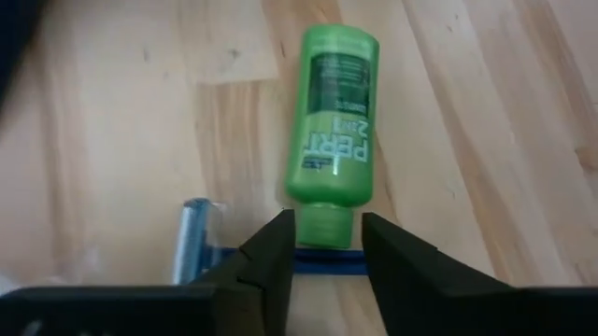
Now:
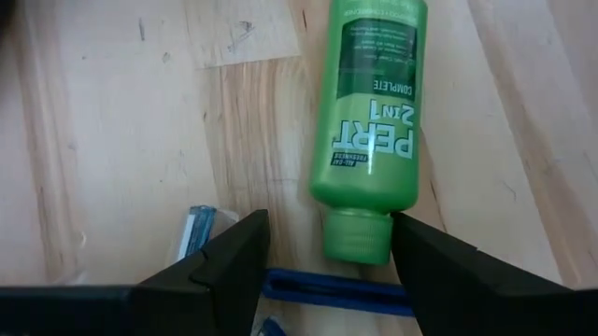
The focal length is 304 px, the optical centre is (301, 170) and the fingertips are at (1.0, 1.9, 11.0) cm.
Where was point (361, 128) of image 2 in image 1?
[325, 138]
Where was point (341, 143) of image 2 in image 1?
[310, 150]
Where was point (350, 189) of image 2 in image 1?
[319, 186]
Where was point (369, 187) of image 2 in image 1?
[334, 185]
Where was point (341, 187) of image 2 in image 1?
[311, 185]
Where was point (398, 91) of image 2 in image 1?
[355, 109]
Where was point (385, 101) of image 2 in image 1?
[345, 117]
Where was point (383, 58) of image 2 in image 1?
[343, 84]
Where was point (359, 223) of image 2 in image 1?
[326, 214]
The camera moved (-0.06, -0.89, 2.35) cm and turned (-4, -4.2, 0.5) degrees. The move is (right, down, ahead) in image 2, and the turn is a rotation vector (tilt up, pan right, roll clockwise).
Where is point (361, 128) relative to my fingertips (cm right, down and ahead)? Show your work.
Match in image 1: (325, 138)
Lens distortion: small
With the camera's turn undone = (325, 138) rotated by (4, 4.2, -0.5) degrees = (348, 116)
Parallax in x = 348 - 361 = -13 px
Pixels from centre = 348 - 301 = 47 px
Depth = (focal length * move right - pixels from centre * move ahead) / parallax = (304 * (-0.06) - 47 * 2.35) / (-13) = (-18.24 - 110.45) / (-13) = -128.69 / (-13) = 9.9 cm
Right of the camera = (x - centre x) * depth / focal length = (361 - 301) * 9.9 / 304 = 2.0 cm
Down from the camera = (y - centre y) * depth / focal length = (128 - 170) * 9.9 / 304 = -1.4 cm
Offset = (right, down, depth) - fingertips = (2.0, -1.4, 9.9) - (1.0, 1.9, 11.0) = (1.0, -3.3, -1.1) cm
Would closing now pinch that exact spot? no
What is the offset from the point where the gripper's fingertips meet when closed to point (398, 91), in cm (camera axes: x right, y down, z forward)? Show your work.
Match in image 1: (355, 109)
Lens distortion: small
With the camera's turn undone = (355, 109) rotated by (4, 4.2, -0.5) degrees = (379, 85)
Parallax in x = 379 - 398 = -19 px
Pixels from centre = 379 - 301 = 78 px
Depth = (focal length * move right - pixels from centre * move ahead) / parallax = (304 * (-0.06) - 78 * 2.35) / (-19) = (-18.24 - 183.3) / (-19) = -201.54 / (-19) = 10.6 cm
Right of the camera = (x - centre x) * depth / focal length = (398 - 301) * 10.6 / 304 = 3.4 cm
Down from the camera = (y - centre y) * depth / focal length = (91 - 170) * 10.6 / 304 = -2.8 cm
Offset = (right, down, depth) - fingertips = (3.4, -2.8, 10.6) - (1.0, 1.9, 11.0) = (2.4, -4.7, -0.4) cm
Would closing now pinch that exact spot? no
